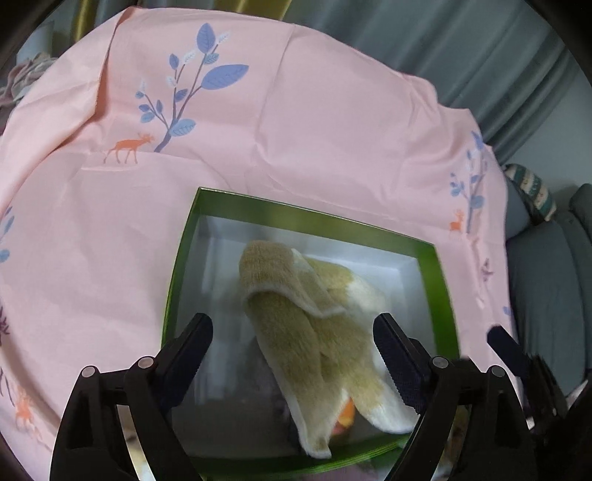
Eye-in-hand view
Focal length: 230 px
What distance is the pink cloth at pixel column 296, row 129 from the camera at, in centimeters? 29.2 centimeters
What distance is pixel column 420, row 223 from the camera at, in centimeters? 36.6 centimeters
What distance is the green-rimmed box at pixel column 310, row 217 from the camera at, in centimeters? 19.4 centimeters
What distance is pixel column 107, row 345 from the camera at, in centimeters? 13.2 centimeters
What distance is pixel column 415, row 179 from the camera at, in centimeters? 36.7 centimeters
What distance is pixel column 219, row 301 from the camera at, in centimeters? 19.2 centimeters
